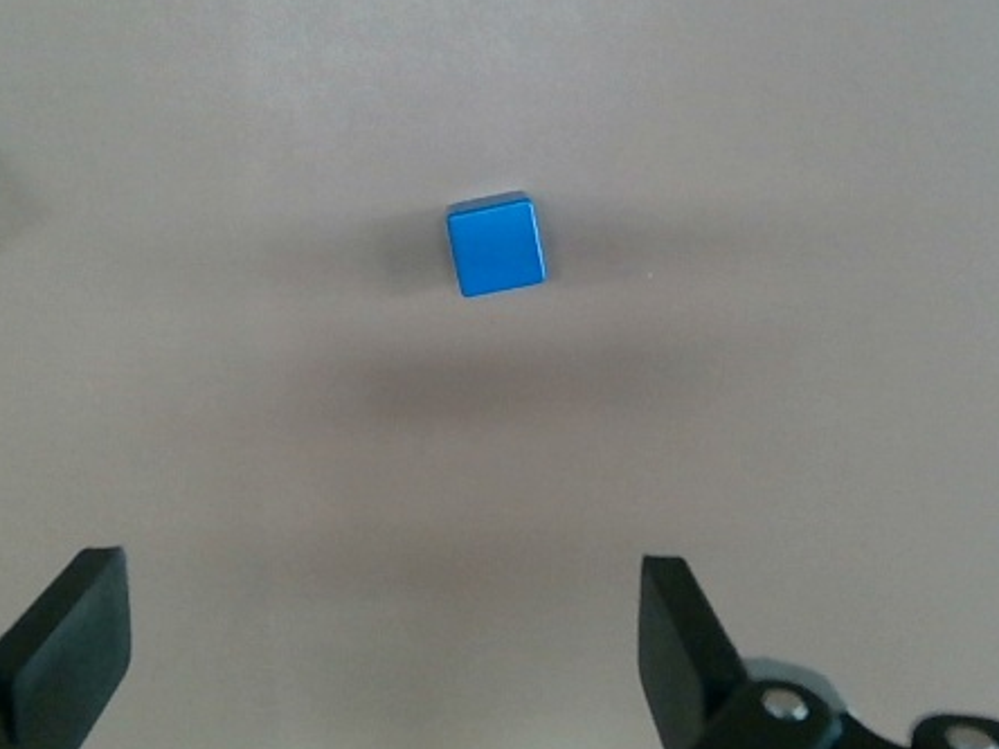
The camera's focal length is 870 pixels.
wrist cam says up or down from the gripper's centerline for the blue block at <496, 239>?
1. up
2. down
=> 1. up
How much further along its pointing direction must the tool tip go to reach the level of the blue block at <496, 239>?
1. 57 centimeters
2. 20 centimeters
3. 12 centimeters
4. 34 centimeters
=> 4. 34 centimeters
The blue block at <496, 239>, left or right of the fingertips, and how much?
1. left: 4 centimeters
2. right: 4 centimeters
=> 2. right: 4 centimeters
